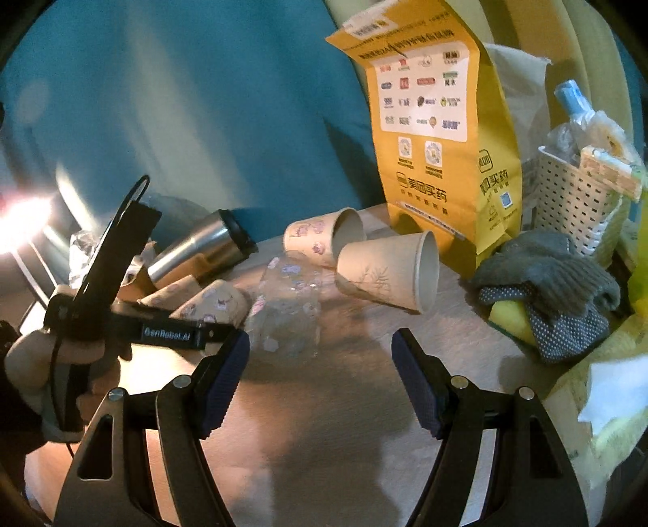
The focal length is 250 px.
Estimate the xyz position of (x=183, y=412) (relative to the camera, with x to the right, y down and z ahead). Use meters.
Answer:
(-0.041, 0.044, 0.058)

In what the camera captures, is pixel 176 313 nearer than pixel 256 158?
Yes

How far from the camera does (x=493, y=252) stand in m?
0.190

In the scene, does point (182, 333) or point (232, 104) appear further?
point (232, 104)

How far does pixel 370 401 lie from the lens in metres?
0.167

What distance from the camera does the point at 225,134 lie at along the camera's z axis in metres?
0.316

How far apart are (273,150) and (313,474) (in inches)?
15.26

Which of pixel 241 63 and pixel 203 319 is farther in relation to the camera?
pixel 241 63

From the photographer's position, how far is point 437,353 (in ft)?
0.584

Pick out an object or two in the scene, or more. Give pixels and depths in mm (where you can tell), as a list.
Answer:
- yellow bag [438, 134]: 165 mm
- white basket [575, 199]
- clear plastic cup [288, 320]
- grey cloth [555, 280]

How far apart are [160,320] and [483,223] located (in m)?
0.256

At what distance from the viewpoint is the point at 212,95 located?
27.4 cm

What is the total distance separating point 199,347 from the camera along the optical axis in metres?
0.160

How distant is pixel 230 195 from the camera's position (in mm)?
378

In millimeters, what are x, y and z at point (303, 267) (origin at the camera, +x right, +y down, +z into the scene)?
(-15, 1, 234)

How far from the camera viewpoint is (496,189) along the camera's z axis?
0.167 meters

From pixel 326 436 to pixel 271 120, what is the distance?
380mm

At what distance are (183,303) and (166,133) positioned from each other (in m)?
0.267
